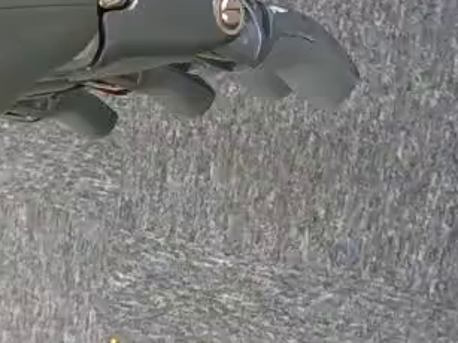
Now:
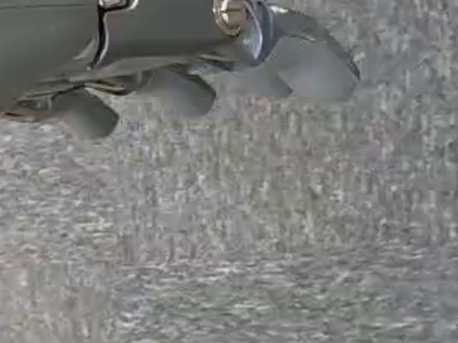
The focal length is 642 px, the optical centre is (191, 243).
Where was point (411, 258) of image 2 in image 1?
[389, 298]
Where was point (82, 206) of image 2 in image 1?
[92, 161]
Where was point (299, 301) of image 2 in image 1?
[281, 308]
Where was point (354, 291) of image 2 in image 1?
[332, 312]
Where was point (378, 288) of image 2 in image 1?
[354, 316]
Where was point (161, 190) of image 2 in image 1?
[173, 168]
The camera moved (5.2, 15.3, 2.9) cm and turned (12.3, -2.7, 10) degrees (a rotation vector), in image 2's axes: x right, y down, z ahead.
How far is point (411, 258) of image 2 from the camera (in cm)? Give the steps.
Match in image 1: (389, 298)
Lens distortion: small
Corrected for the turn = (389, 298) rotated by (-12.3, 2.7, -10) degrees = (450, 402)
Shift in y = 402 - 258 = 144 px
Pixels from centre = 402 - 243 = 159 px
Depth = (focal length · move down - pixels from centre · move ahead) / shift = (642 · 15.3 - 159 · 2.9) / 144 = (9822.6 - 461.1) / 144 = 9361.5 / 144 = 65.0 cm
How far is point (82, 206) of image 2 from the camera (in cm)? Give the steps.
Match in image 1: (92, 161)
Lens distortion: small
Corrected for the turn = (92, 161) rotated by (-12.3, 2.7, -10) degrees = (122, 315)
Shift in y = 315 - 206 = 109 px
Pixels from centre = 315 - 243 = 72 px
Depth = (focal length · move down - pixels from centre · move ahead) / shift = (642 · 15.3 - 72 · 2.9) / 109 = (9822.6 - 208.8) / 109 = 9613.8 / 109 = 88.2 cm
